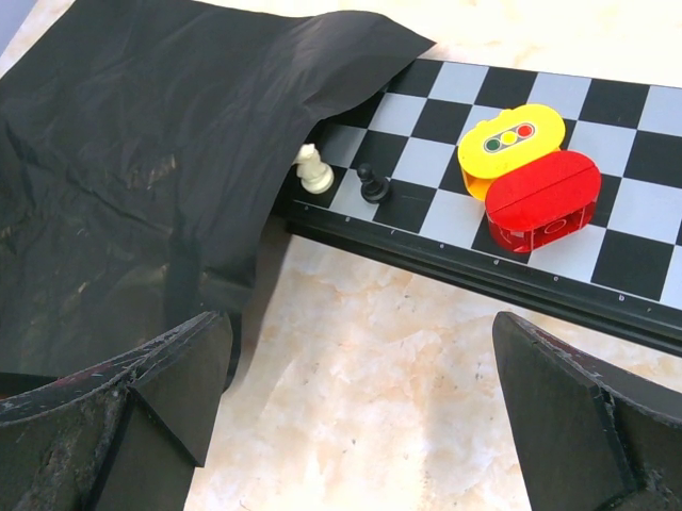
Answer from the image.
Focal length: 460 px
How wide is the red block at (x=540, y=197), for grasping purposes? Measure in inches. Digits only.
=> 2.6
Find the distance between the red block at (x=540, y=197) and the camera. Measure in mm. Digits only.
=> 255
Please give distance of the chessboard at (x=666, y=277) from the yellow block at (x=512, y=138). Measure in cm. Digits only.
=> 11.5
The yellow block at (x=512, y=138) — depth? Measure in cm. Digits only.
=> 27.3
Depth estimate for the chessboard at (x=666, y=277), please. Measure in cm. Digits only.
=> 25.1
